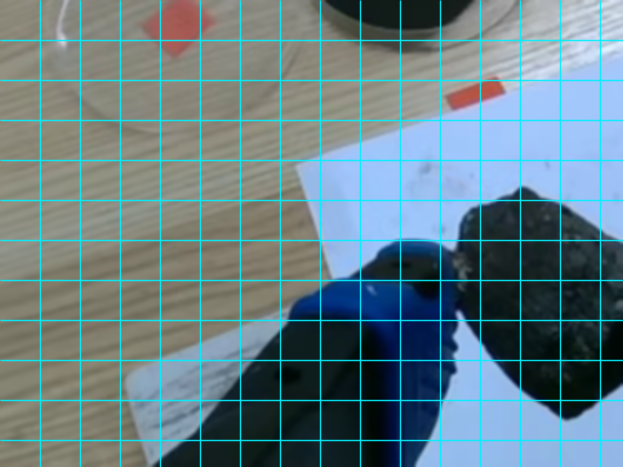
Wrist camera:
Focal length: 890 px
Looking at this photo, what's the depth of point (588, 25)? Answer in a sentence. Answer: The camera depth at point (588, 25) is 312 millimetres.
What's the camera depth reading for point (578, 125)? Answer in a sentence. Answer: Point (578, 125) sits 298 millimetres from the camera.
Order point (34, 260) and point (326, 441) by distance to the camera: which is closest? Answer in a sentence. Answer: Point (34, 260) and point (326, 441) differ in depth, and the closer of them is point (326, 441).
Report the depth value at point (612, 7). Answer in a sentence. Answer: The camera's distance to point (612, 7) comes out to 313 millimetres.
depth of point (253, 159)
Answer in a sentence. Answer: The camera's distance to point (253, 159) comes out to 317 millimetres.
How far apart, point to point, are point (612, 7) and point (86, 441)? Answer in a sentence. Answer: Measured in 3D, the distance from point (612, 7) to point (86, 441) is 232 millimetres.
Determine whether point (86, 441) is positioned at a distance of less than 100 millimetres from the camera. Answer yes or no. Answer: no
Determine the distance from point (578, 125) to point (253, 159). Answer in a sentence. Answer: From point (578, 125) to point (253, 159) it is 113 millimetres.
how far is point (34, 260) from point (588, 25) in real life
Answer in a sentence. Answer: Point (588, 25) and point (34, 260) sit about 208 millimetres from each other.
